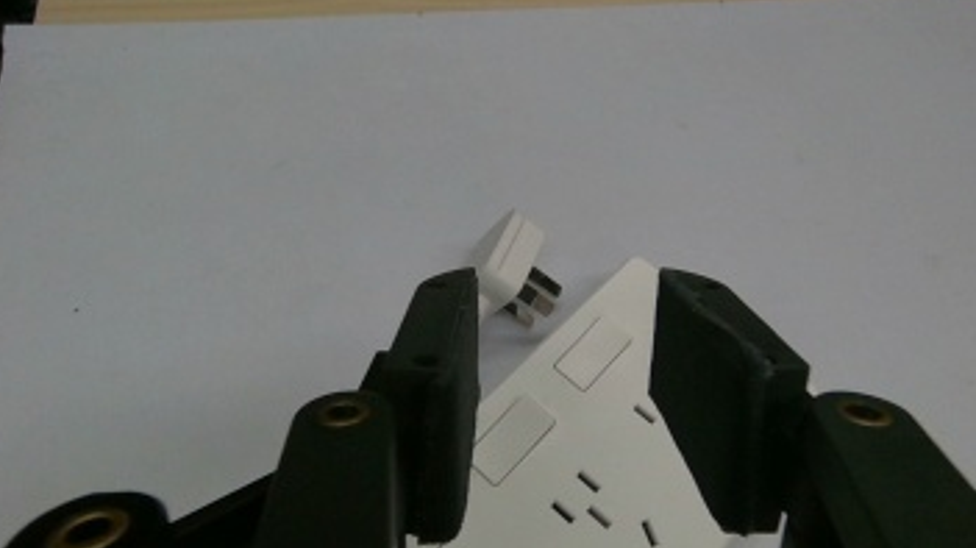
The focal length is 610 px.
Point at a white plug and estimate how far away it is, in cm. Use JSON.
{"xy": [518, 290], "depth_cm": 21.3}
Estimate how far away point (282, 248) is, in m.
0.244
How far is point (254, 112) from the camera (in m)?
0.281
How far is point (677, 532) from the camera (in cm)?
18.0
